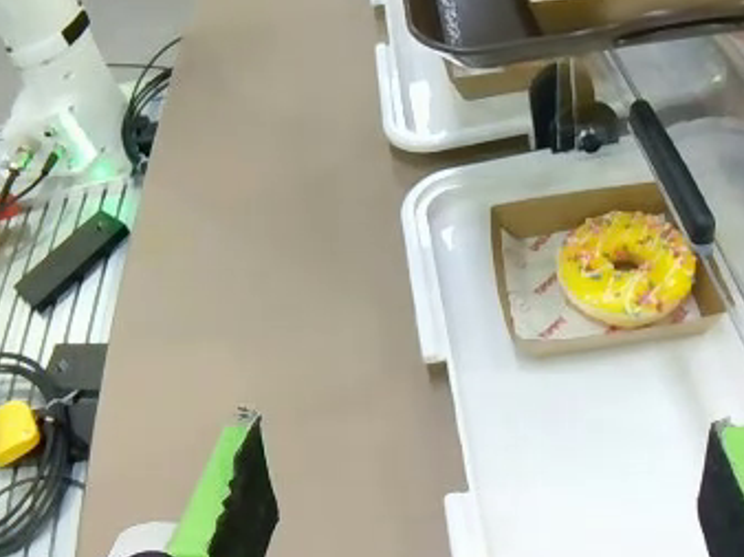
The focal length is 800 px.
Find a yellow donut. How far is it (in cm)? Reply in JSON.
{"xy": [628, 265], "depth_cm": 53.6}
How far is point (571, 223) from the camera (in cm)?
59.6
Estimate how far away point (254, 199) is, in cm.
69.4
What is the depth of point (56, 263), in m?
0.876
